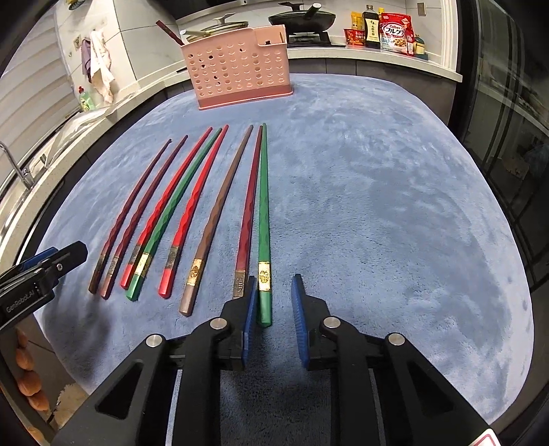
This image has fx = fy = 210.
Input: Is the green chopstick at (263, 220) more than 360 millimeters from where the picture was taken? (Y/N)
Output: N.
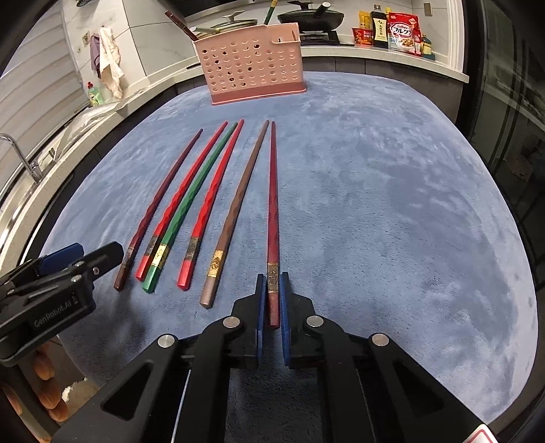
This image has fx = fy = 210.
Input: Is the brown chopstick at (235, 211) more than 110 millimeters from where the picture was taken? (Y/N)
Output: Y.
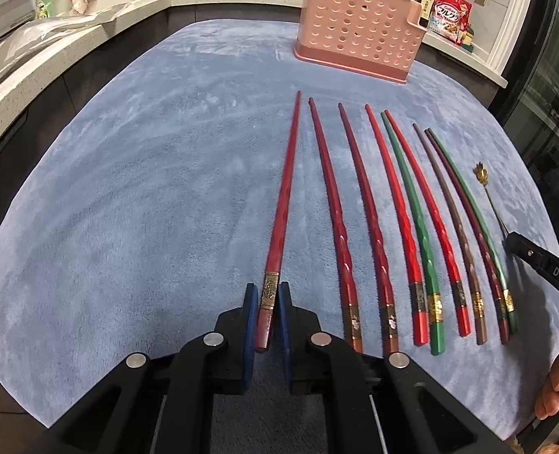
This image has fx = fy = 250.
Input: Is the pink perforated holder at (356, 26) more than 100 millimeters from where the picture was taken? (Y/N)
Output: Y.
